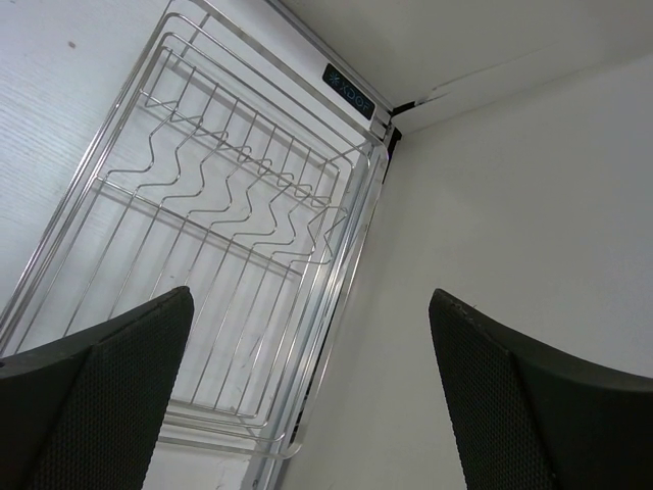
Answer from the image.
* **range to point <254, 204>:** 0.533 meters.
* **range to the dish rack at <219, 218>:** 0.505 meters.
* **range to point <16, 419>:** 0.064 meters.
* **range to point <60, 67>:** 0.408 meters.
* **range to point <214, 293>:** 0.500 meters.
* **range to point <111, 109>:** 0.416 meters.
